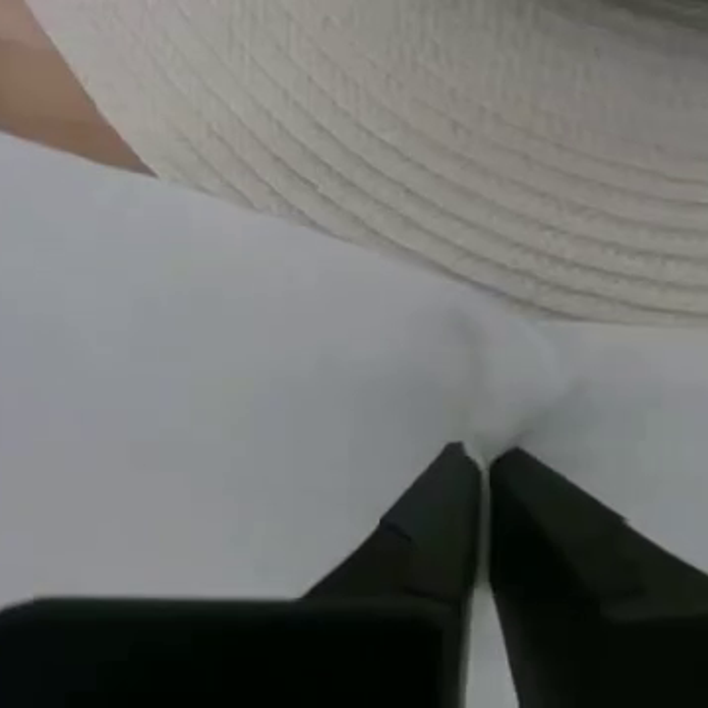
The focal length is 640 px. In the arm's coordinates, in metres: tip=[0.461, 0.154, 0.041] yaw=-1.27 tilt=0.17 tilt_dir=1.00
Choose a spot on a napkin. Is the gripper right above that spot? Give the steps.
Napkin: pixel (500, 402)
Where the gripper would land: (480, 400)
Offset right in the picture ≈ 0.004 m
Offset up in the picture ≈ 0.000 m
Picture right, in the arm's axes = (cos(yaw), sin(yaw)) = (cos(-1.27), sin(-1.27)) = (0.296, -0.955)
Picture up, in the arm's axes = (-sin(yaw), cos(yaw)) = (0.955, 0.296)
Move = offset right × picture right + offset up × picture up = 0.004 × (0.296, -0.955) + 0.000 × (0.955, 0.296) = (0.001, -0.004) m
Target = tip + move = (0.461, 0.154) + (0.001, -0.004) = (0.462, 0.150) m
Distance to move = √(0.001² + (-0.004)²) = 0.004 m
Lined up (within 0.02 m)? 0.004 < 0.02, so yes
